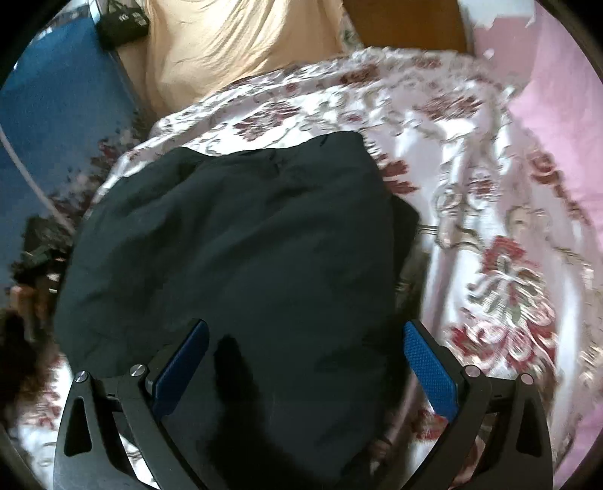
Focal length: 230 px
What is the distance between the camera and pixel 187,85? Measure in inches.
approx. 33.5 in
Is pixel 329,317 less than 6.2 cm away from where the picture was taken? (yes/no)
no
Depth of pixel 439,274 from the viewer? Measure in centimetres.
approx. 14.8 cm
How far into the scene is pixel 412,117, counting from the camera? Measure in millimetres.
approx. 320 mm
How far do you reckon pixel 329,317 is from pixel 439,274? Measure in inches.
approx. 3.8 in
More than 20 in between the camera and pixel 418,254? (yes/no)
no
